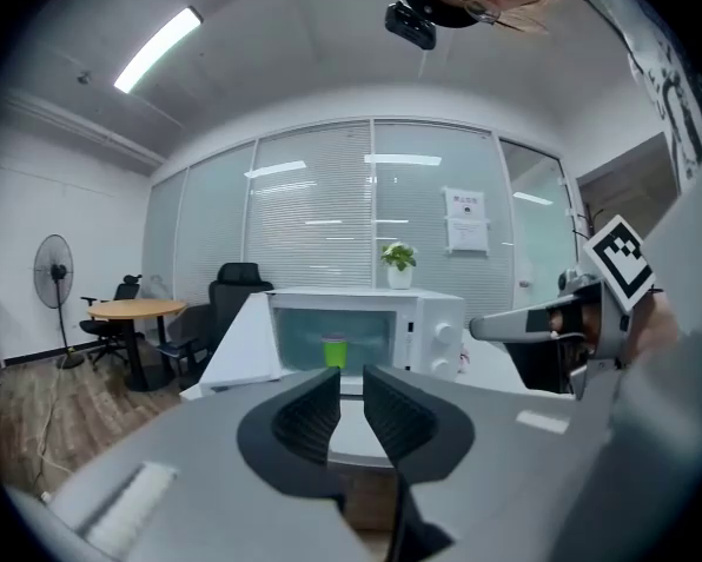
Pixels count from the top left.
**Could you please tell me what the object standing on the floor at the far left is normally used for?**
Blowing air to cool people

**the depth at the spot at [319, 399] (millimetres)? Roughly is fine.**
90 millimeters

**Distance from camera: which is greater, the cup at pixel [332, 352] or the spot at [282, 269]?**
The spot at [282, 269]

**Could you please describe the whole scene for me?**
This is a wide-angle view of an office-like room, seen from just behind a pair of dark gripper fingers. Ahead are a white appliance with some greenery and glass partitions with blinds, while a round wooden table, black chairs and other furnishings stand to the left. On the right, someone's hand is near another gripper-like device carrying a black-and-white square marker.

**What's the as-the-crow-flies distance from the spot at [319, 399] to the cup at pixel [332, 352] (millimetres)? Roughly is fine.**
354 millimeters

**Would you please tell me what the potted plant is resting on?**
The potted plant is on top of the white microwave.

